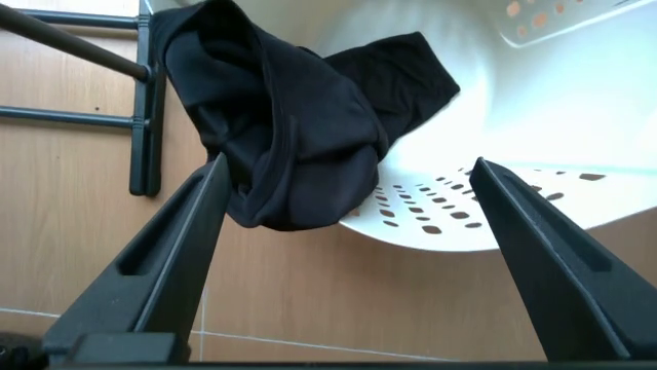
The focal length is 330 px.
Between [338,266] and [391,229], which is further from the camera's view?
[338,266]

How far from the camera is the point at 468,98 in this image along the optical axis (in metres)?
0.509

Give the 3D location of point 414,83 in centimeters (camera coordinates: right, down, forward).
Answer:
(13.5, -15.6, 51.3)

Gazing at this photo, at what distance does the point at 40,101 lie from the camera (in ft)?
1.880

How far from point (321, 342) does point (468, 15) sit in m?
0.592

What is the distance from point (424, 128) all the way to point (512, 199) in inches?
15.97

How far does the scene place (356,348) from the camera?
1.934 feet

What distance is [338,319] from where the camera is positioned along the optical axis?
1.919ft

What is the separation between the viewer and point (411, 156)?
52.4 centimetres

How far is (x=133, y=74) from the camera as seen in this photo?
49.9 centimetres

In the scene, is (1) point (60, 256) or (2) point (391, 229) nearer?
(2) point (391, 229)

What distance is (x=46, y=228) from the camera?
1.948ft

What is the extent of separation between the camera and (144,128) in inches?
21.23

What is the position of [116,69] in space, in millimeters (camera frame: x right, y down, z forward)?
(-300, -164, 468)

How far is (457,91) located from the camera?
0.510m

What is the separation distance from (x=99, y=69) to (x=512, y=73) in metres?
0.665

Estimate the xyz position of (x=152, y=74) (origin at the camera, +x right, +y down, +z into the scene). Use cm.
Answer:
(-28.2, -17.8, 53.3)

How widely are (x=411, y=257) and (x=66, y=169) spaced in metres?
0.626

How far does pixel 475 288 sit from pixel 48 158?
2.573ft

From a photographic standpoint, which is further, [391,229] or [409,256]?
[409,256]

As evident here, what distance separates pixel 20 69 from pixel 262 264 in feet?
1.777
